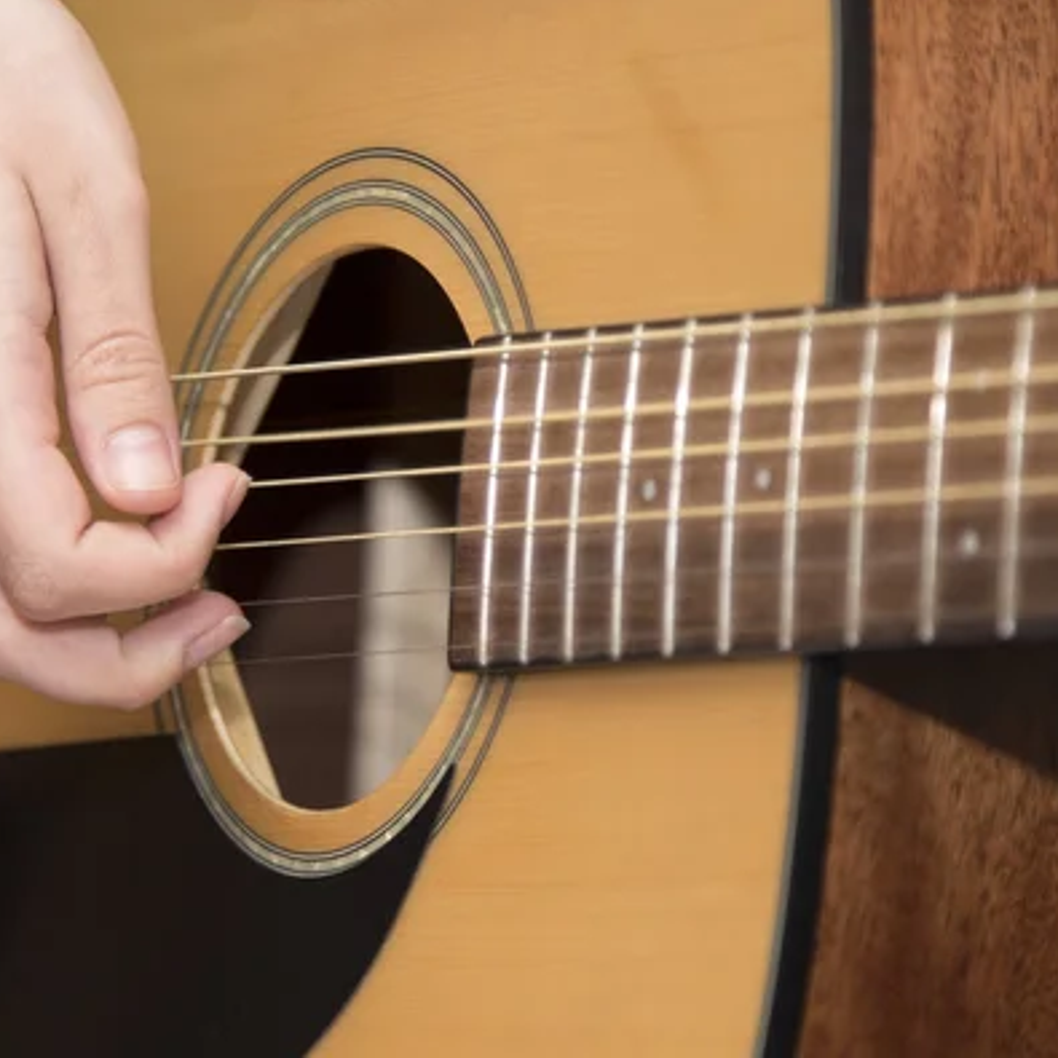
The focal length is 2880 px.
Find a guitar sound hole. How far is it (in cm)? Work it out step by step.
Position in the image: (352, 593)
Edge pixels: (320, 807), (384, 250)
Size in pixels = sqrt((384 - 320)^2 + (807 - 250)^2) = 561 px
Actual size ≈ 10.6 cm
Depth = focal length * actual size / size in pixels = 2880 * 10.6 / 561 = 54.4 cm
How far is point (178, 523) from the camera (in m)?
0.461
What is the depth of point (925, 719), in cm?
41.8
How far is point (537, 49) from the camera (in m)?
0.477
